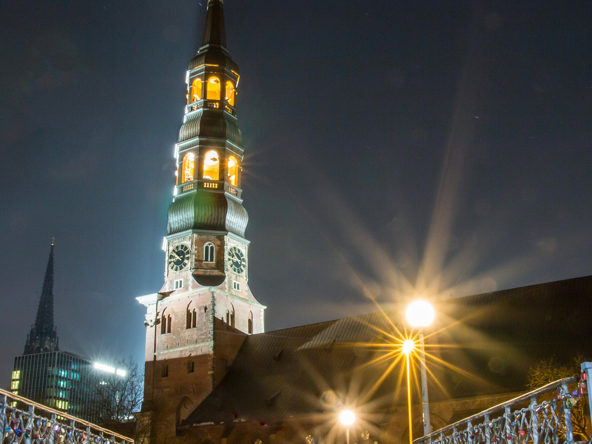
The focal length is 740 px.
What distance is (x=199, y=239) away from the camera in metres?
55.6

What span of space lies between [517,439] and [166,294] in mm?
48800

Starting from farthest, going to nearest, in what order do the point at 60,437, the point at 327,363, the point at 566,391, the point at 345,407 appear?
the point at 327,363 > the point at 345,407 > the point at 60,437 > the point at 566,391

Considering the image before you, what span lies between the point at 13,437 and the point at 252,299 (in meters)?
49.8

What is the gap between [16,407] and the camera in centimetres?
865

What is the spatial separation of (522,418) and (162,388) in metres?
47.0

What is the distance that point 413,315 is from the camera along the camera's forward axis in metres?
16.1

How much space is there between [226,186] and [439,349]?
22.4 metres

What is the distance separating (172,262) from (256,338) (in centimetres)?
856

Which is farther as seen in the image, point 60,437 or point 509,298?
point 509,298

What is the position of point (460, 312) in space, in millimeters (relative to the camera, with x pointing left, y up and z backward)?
(-10314, -5694, -46562)

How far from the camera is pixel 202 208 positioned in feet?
185

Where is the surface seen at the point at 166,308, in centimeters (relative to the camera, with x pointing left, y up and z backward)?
(967, -649, -5517)

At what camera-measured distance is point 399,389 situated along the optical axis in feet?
140

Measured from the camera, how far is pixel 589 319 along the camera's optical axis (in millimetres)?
40286

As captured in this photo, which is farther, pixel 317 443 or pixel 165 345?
pixel 165 345

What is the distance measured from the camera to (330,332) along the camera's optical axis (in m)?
51.8

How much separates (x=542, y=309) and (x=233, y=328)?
22.2m

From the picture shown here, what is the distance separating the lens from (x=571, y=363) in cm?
3666

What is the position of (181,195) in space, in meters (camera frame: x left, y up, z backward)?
(8.89, 2.02, -57.78)

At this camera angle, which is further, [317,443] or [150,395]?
[150,395]

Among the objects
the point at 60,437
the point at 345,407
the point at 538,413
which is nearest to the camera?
the point at 538,413

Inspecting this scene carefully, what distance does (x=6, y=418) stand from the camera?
8.11 metres
